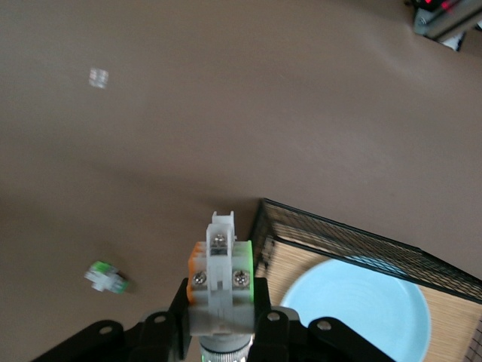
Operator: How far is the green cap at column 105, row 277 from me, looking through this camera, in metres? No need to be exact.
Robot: 0.49 metres
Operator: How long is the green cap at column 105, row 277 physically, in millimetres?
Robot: 70 millimetres
